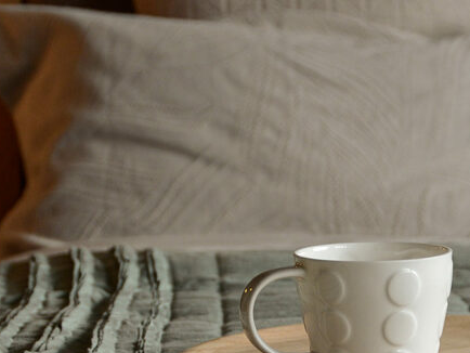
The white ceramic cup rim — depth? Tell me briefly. The white ceramic cup rim sits about 38.7 inches away.
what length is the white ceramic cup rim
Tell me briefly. 3.7 inches, roughly.
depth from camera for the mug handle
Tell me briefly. The mug handle sits about 37.5 inches away.
